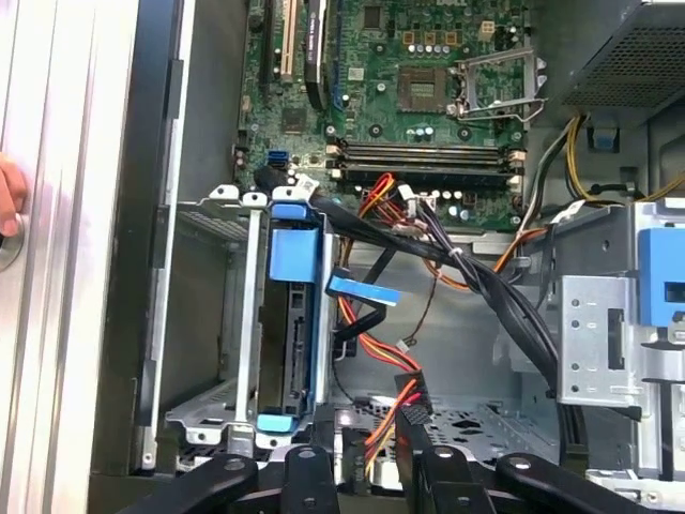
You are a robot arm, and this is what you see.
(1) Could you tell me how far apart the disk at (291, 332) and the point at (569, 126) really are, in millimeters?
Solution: 285 millimeters.
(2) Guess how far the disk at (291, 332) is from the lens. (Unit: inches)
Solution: 8.5 inches.
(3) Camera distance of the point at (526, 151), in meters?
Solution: 0.363 meters.
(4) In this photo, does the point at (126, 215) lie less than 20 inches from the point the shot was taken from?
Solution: Yes.
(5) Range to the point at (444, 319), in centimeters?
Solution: 36.2 centimeters.
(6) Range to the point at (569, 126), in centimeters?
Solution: 34.1 centimeters.
